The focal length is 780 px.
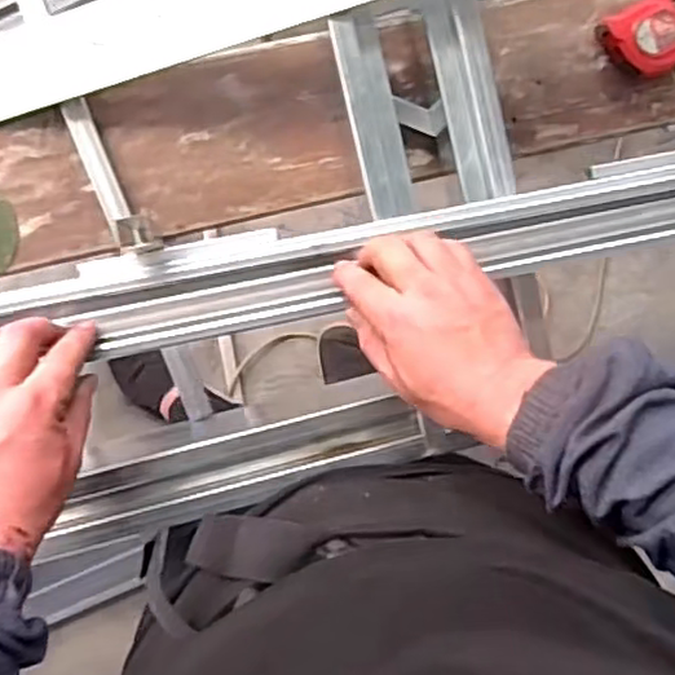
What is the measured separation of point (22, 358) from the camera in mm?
495

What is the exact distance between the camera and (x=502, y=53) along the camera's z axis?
690mm

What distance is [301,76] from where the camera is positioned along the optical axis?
2.239 feet

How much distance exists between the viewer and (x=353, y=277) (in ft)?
1.742

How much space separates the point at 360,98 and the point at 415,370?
0.772ft

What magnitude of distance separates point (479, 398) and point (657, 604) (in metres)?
0.151

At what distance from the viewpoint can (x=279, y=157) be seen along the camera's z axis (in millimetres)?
689

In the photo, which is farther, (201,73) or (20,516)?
(201,73)

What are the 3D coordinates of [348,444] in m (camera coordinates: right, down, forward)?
(0.011, 0.086, 0.662)

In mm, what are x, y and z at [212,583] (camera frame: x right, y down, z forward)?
(-67, 134, 454)

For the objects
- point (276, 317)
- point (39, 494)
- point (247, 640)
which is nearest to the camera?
point (247, 640)

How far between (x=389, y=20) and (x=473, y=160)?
0.165 meters

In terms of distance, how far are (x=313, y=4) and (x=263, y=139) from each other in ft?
0.436

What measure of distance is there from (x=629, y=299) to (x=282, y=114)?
930 mm

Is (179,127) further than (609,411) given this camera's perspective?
Yes

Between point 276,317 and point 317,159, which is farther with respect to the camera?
point 317,159

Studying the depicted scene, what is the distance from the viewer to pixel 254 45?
2.231ft

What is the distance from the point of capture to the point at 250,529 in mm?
436

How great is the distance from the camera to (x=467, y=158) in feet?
2.040

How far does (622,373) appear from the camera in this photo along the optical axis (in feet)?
1.463

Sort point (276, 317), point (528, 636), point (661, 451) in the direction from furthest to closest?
1. point (276, 317)
2. point (661, 451)
3. point (528, 636)

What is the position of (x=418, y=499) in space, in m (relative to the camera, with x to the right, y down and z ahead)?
(0.052, 0.101, 0.506)
